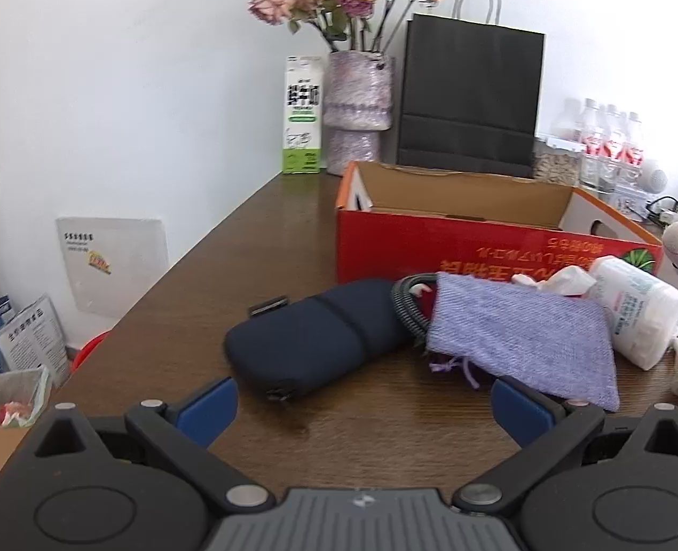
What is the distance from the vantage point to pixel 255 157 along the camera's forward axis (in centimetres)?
85.2

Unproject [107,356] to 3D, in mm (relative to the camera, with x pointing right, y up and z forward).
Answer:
(-168, -57, 248)

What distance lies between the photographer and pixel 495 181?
50.4 centimetres

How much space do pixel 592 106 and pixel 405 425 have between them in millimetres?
798

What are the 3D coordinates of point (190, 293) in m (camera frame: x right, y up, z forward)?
(-0.130, -0.015, 0.333)

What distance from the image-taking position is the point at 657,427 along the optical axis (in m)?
0.069

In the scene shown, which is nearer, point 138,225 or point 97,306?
point 138,225

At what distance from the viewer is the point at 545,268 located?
0.315m

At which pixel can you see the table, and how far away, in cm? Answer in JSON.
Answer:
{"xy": [369, 436], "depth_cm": 20.2}

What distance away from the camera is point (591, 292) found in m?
0.275

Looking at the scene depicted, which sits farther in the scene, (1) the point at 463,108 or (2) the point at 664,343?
(1) the point at 463,108

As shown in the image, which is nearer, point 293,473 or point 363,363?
point 293,473

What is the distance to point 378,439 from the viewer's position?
0.200 m

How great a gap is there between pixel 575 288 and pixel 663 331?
0.081 m

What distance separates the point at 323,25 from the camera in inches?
23.87

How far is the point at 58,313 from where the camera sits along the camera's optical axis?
1167 mm

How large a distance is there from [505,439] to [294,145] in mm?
661

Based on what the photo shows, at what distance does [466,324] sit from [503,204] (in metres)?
0.354
